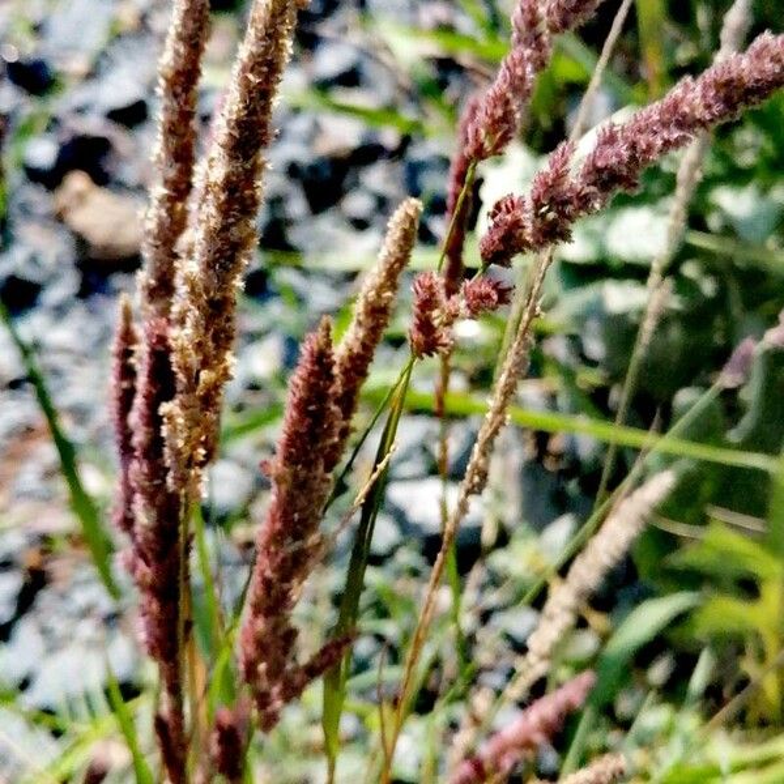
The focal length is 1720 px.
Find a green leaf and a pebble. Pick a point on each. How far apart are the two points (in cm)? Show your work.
Green leaf: at (597, 431), depth ~ 38.6 cm
Pebble: at (101, 220), depth ~ 59.0 cm
Offset across the image ~ 16.1 cm
Depth offset = 59.0 - 38.6 = 20.4 cm
Straight-line distance = sqrt(offset across the image**2 + depth offset**2) = sqrt(16.1**2 + 20.4**2) = 26.0 cm
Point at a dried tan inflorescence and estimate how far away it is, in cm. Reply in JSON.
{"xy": [314, 477], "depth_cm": 27.3}
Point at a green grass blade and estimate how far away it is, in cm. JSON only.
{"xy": [357, 575], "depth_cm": 30.5}
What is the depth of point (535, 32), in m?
0.27
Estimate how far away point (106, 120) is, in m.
0.63
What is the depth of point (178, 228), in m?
0.29
